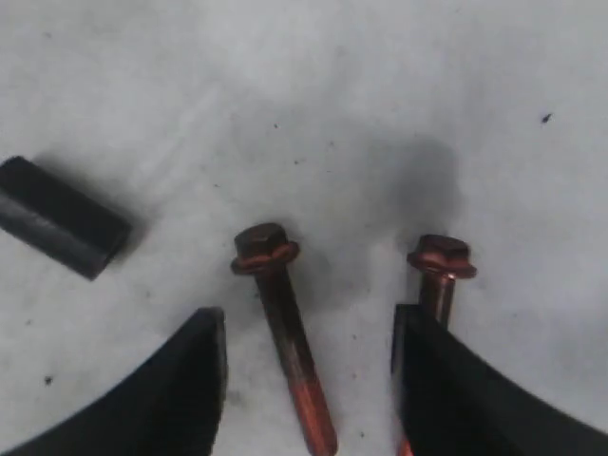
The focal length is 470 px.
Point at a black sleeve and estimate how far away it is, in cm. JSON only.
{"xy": [58, 231], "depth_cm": 12.3}
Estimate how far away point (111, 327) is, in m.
0.142
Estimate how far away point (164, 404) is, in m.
0.074
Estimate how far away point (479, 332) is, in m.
0.166
